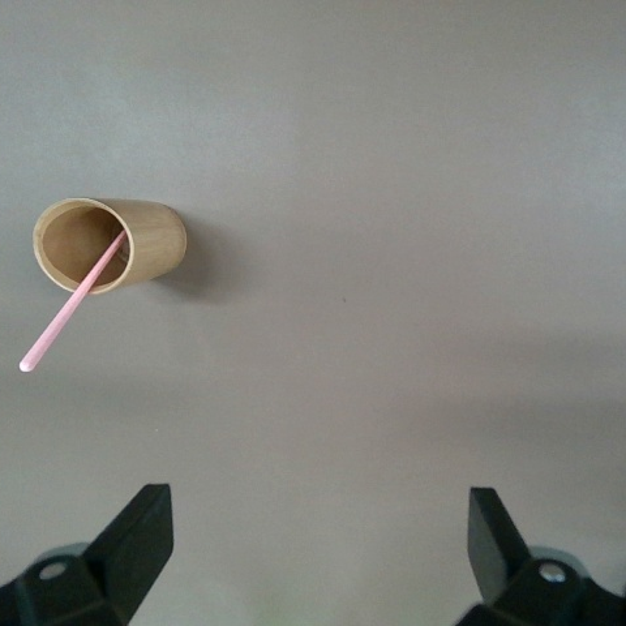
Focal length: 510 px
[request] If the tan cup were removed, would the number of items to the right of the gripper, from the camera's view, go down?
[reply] no
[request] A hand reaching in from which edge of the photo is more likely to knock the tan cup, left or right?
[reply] left
